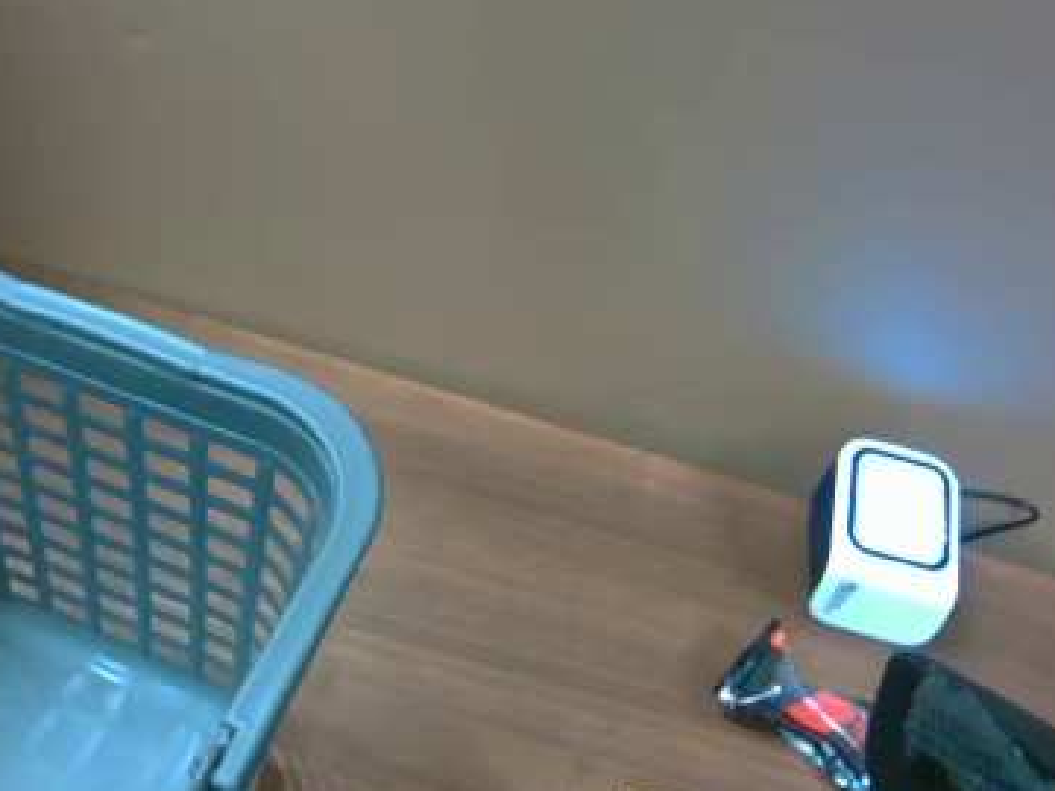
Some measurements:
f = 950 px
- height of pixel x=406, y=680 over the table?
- Its height is 0.0 cm.
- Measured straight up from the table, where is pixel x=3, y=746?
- It's 3.3 cm up.
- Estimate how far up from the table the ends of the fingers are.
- The tips are 49.2 cm up.
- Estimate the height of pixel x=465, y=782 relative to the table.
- Its height is 0.0 cm.
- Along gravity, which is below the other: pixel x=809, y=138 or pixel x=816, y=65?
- It's pixel x=809, y=138.
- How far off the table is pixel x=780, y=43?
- It's 35.2 cm up.
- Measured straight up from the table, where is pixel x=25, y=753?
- It's 3.2 cm up.
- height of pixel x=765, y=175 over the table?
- Its height is 26.4 cm.
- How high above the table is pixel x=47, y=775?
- Its height is 3.0 cm.
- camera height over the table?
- The camera is at 58.2 cm.
